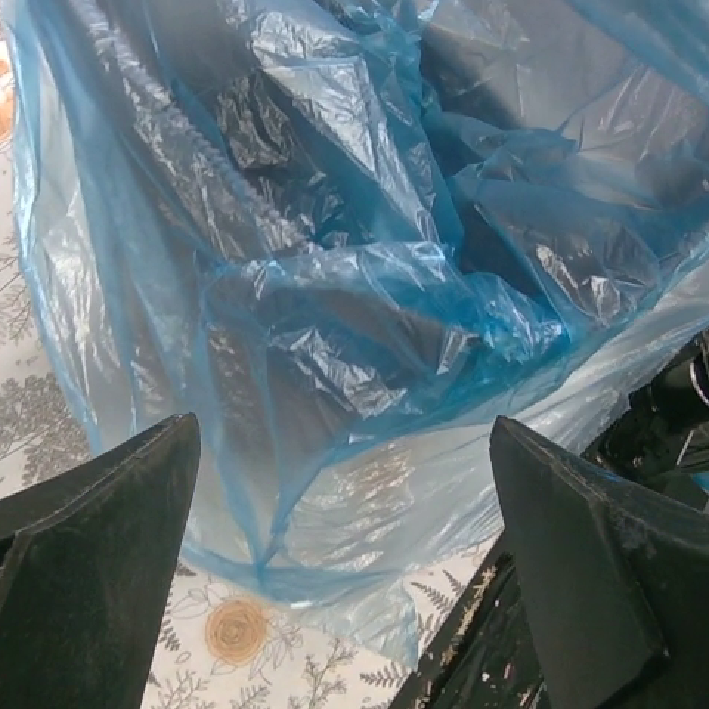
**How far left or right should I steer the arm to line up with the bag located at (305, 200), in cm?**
Estimate: 1.1 cm to the left.

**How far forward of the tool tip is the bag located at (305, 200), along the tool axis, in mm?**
Roughly 45 mm.

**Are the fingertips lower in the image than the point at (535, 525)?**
No.

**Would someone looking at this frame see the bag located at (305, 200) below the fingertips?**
No.

